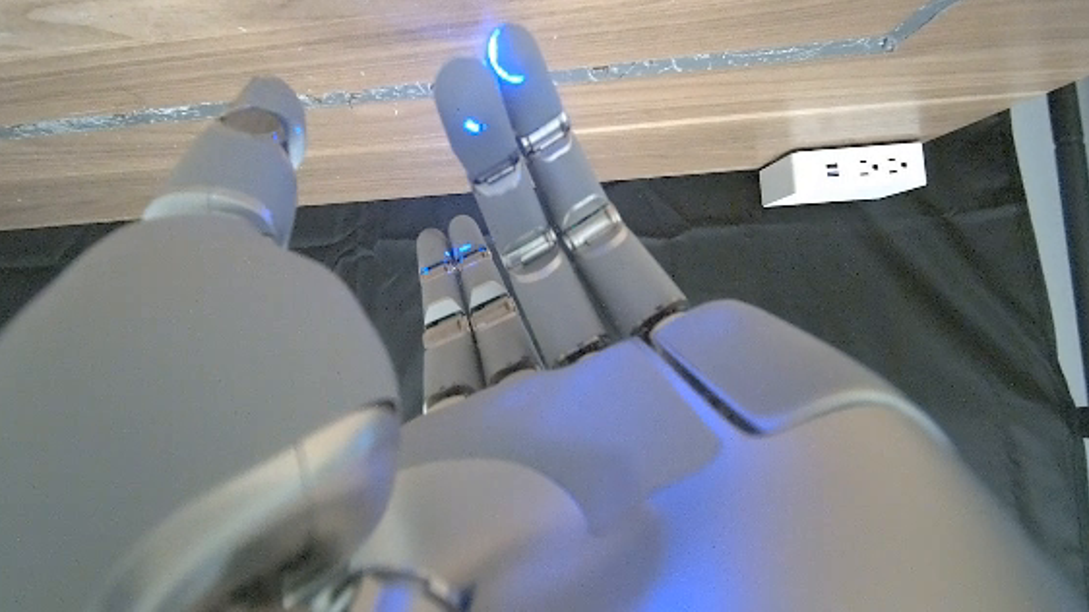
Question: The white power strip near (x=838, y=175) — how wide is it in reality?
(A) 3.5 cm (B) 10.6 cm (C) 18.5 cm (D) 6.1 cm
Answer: D

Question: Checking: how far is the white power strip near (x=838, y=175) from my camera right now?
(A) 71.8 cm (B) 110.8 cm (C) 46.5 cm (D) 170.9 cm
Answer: C

